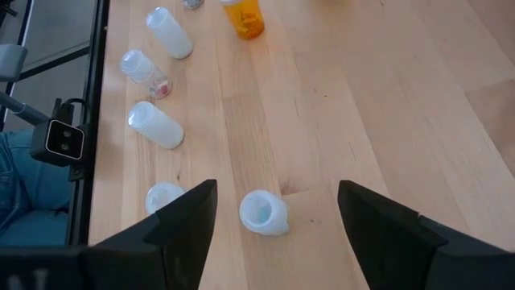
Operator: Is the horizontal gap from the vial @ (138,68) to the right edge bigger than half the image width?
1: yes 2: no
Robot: 1
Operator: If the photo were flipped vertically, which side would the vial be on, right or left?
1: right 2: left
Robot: 2
